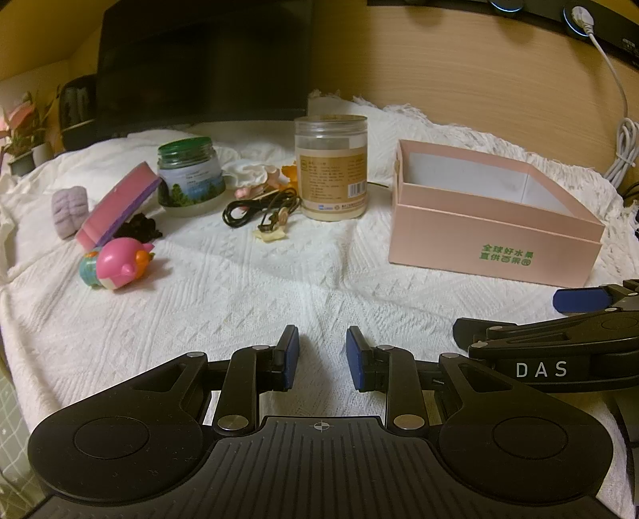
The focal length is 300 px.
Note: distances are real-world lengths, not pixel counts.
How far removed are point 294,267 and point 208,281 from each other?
0.069 metres

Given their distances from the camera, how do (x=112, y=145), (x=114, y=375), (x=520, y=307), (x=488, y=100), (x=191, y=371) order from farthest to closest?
(x=112, y=145) → (x=488, y=100) → (x=520, y=307) → (x=114, y=375) → (x=191, y=371)

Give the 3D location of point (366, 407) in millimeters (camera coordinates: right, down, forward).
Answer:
(22, 66, 132)

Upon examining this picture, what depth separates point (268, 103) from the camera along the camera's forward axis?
0.402 metres

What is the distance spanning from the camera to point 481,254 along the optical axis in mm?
210

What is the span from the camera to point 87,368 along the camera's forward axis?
0.476 ft

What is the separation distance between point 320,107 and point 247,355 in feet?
1.483

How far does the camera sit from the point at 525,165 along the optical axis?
0.960 ft

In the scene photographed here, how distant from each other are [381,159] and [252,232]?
246 mm

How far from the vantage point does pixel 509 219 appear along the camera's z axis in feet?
0.619

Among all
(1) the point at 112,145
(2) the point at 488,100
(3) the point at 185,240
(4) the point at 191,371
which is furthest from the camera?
(1) the point at 112,145

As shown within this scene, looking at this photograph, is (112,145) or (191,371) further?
(112,145)

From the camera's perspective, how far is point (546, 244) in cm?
18.4

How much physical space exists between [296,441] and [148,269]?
0.758 feet

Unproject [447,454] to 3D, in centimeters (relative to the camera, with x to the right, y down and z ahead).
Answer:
(2.6, 3.8, 4.9)

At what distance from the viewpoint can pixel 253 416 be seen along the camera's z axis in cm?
6.4

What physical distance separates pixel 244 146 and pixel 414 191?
375 mm

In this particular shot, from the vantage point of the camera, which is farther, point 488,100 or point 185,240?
point 488,100

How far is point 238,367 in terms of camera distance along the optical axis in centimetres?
8.8

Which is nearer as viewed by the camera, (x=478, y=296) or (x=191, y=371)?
(x=191, y=371)

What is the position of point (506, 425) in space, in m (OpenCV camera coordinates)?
(0.043, 0.036, 0.053)

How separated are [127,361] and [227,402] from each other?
132 mm

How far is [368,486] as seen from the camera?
43 mm
